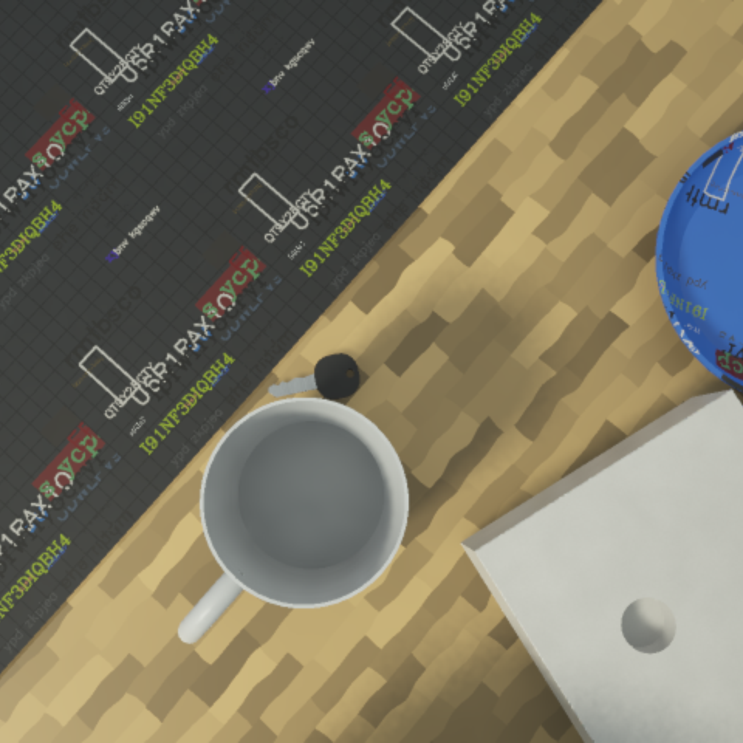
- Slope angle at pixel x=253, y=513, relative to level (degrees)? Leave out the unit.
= 0
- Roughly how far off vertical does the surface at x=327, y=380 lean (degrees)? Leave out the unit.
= 90
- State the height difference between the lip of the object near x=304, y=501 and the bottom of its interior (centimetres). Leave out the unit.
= 9
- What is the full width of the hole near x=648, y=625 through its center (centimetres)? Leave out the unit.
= 2
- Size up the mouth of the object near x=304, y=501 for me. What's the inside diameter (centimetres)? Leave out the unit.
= 8
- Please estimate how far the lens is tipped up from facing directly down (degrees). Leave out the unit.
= 7
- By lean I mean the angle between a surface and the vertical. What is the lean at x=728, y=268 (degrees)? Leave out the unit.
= 90
